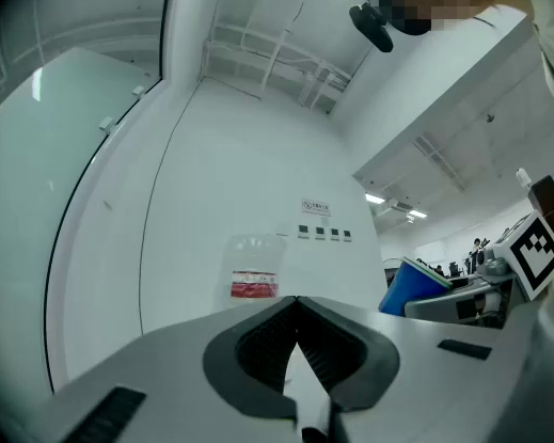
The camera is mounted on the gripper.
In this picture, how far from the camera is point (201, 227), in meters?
0.88 m
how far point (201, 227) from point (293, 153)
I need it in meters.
1.01 m
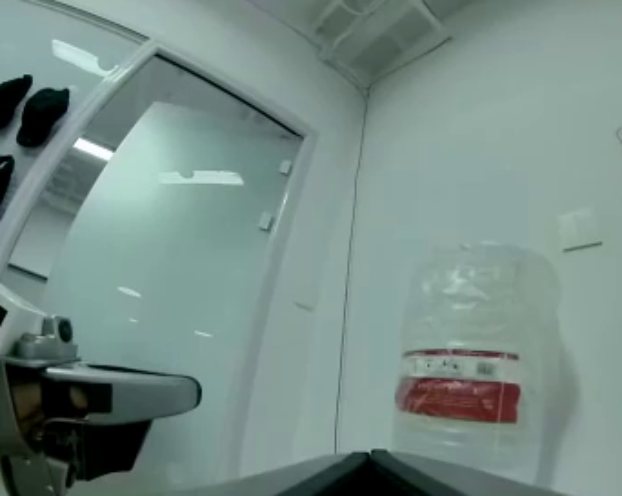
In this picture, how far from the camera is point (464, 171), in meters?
0.83 m
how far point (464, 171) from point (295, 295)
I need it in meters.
0.81 m
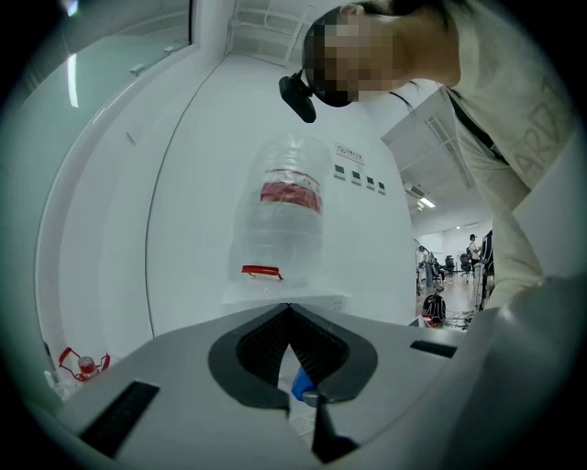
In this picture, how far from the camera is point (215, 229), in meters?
0.50 m
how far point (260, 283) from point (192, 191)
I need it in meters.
0.47 m
